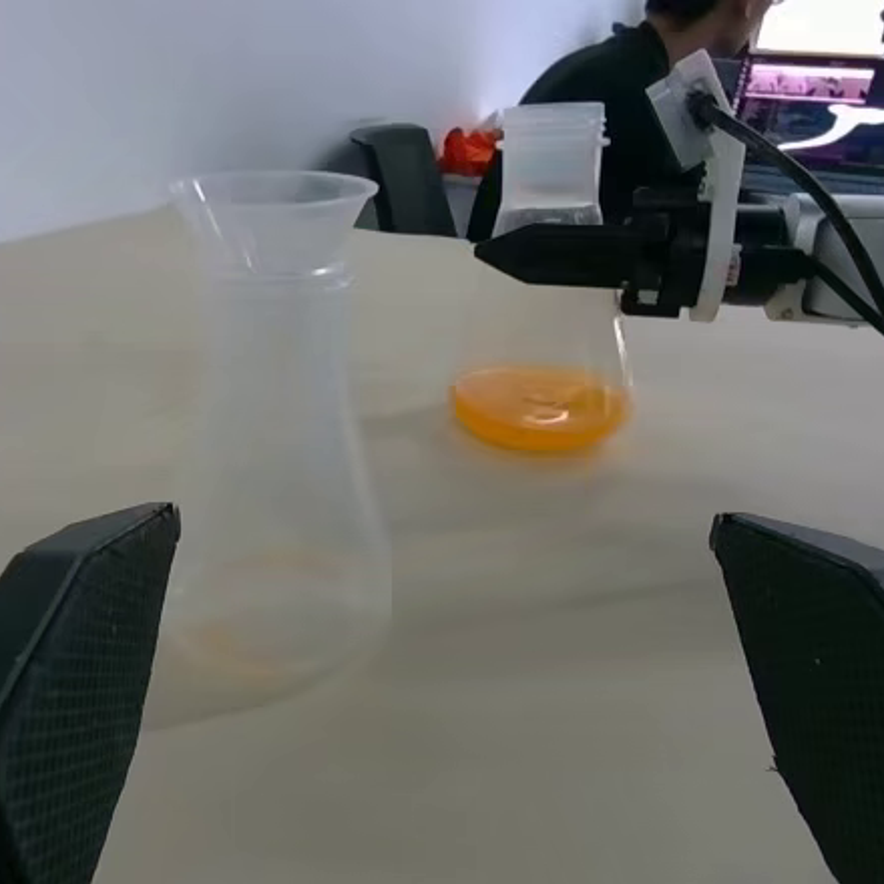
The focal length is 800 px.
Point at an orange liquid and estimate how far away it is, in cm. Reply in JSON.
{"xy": [527, 410], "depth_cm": 39.4}
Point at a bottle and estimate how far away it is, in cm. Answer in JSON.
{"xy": [567, 392], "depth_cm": 40.7}
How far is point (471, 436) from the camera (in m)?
0.404
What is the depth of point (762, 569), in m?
0.091
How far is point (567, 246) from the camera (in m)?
0.330
